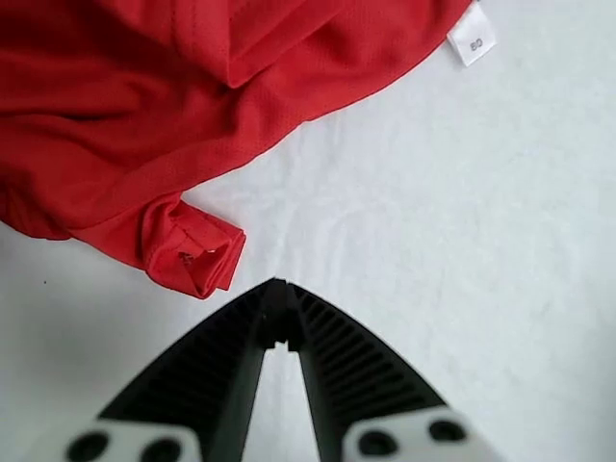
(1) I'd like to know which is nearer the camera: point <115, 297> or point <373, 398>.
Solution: point <373, 398>
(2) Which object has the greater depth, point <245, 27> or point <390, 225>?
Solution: point <390, 225>
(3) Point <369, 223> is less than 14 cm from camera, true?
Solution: no
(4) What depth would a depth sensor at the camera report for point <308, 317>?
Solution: 11.7 cm
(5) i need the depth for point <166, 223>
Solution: 16.3 cm
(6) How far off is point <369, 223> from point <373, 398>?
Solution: 10.9 cm
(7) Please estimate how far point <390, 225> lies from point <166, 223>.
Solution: 9.3 cm
